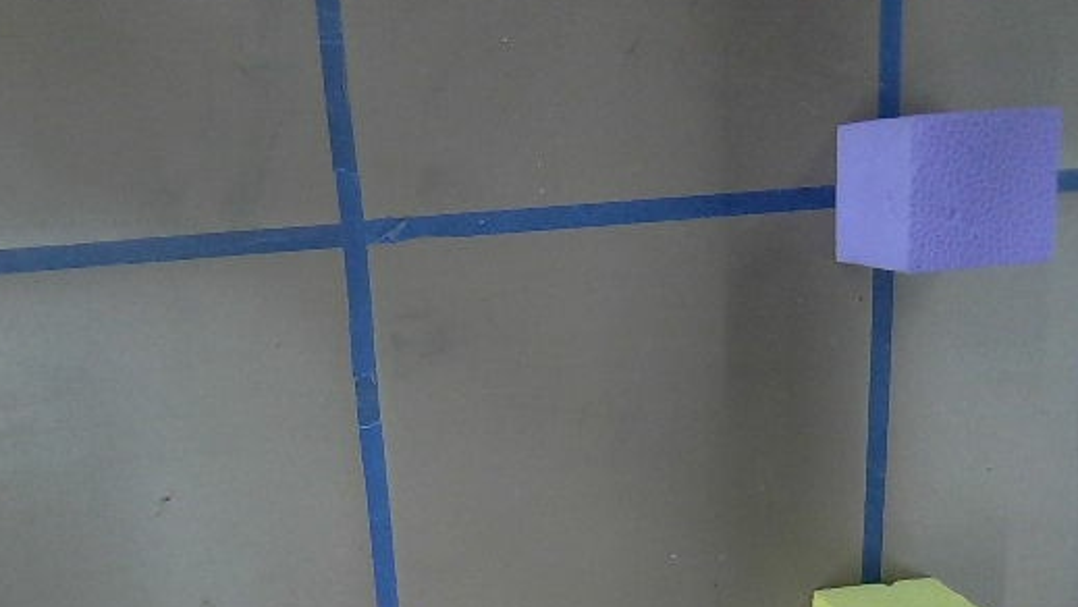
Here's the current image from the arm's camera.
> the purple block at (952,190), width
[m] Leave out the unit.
0.058
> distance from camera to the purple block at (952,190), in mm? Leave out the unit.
367
